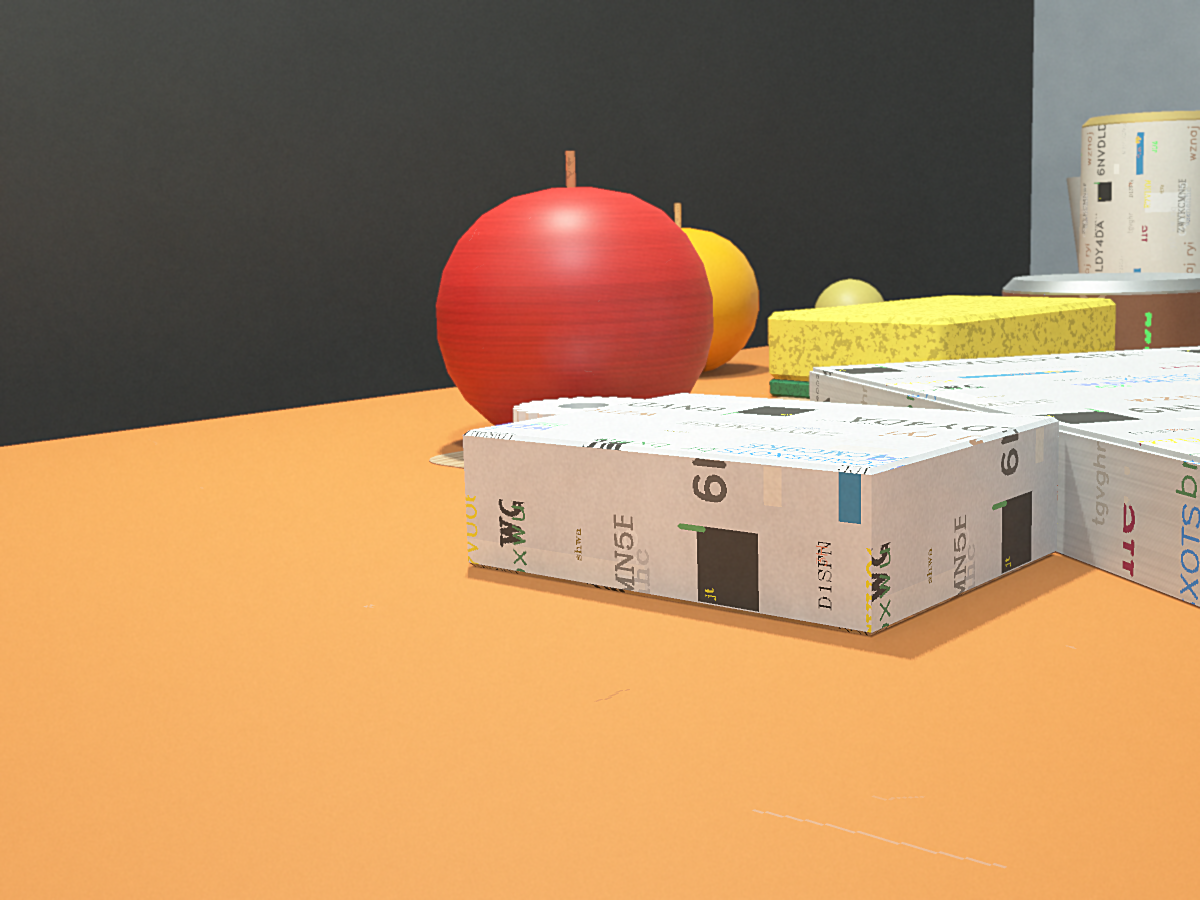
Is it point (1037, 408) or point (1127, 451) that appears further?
point (1037, 408)

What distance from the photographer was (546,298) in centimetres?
38.5

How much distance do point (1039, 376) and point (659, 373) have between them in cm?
9.9

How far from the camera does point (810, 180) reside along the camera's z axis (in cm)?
104.2

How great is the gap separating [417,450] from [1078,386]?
18.6cm

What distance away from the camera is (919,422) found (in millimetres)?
268

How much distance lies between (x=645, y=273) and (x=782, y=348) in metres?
0.141

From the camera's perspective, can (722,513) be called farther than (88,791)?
Yes

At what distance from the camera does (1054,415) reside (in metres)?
0.285

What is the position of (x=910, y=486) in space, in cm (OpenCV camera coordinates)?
(4.8, 0.6, 22.9)

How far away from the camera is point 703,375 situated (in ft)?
1.997

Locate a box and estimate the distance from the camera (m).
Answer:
[767, 503], 0.233 m

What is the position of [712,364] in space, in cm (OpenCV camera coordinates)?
(4.5, -3.4, 60.0)

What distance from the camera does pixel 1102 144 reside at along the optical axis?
2.545 feet

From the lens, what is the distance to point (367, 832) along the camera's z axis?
0.157m

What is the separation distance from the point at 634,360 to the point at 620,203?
0.147 feet

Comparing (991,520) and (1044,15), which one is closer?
(991,520)

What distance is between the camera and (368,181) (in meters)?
0.765
